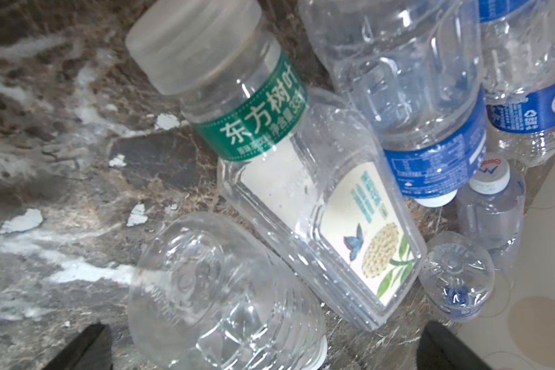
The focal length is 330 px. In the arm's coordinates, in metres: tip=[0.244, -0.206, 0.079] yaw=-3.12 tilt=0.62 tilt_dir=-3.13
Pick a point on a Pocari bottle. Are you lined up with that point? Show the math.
Pocari bottle: at (389, 10)
Going straight down, the gripper lands at: (163, 212)
Gap right in the image ~ 0.064 m
Gap up in the image ~ 0.079 m
Image right, in the arm's axes = (cos(yaw), sin(yaw)) = (cos(-3.12), sin(-3.12)) = (-1.000, -0.022)
Image up, in the arm's axes = (-sin(yaw), cos(yaw)) = (0.022, -1.000)
Move = gap right * image right + gap up * image up = 0.064 * (-1.000, -0.022) + 0.079 * (0.022, -1.000) = (-0.062, -0.080) m
Goal = tip + move = (0.244, -0.206) + (-0.062, -0.080) = (0.182, -0.286) m
Length of the move = sqrt((-0.062)**2 + (-0.080)**2) = 0.101 m
Lined up (within 0.02 m)? 0.101 >= 0.02, so no
